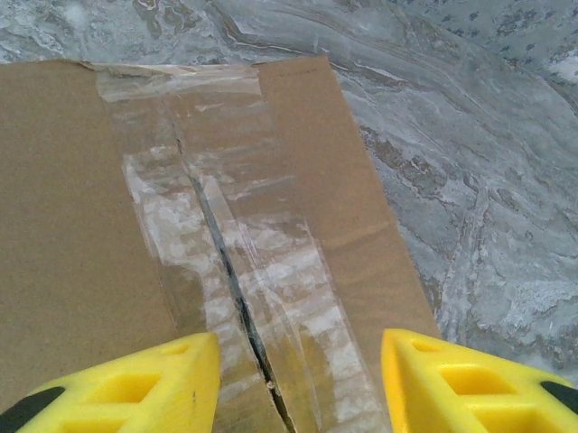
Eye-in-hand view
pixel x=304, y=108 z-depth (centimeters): 12.7
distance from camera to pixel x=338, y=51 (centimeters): 37.4
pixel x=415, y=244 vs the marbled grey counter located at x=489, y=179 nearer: pixel x=415, y=244
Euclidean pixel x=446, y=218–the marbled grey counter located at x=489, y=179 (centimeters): 9.7
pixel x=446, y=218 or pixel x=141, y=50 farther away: pixel x=446, y=218
